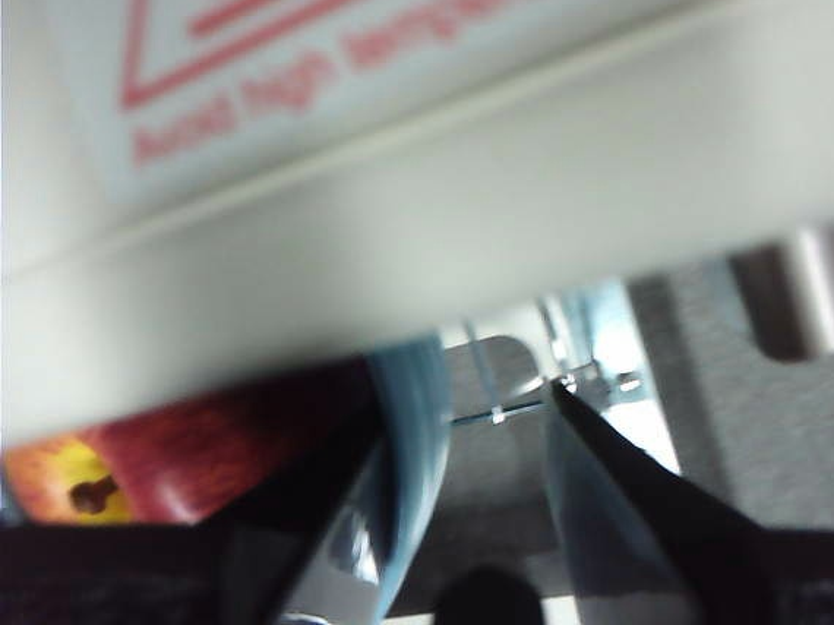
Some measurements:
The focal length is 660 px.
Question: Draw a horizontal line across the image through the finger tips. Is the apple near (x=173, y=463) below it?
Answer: Yes.

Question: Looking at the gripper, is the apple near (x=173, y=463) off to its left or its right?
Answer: Left for the apple near (x=173, y=463).

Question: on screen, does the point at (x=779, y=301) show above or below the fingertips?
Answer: In the image, the point at (x=779, y=301) is above the fingertips.

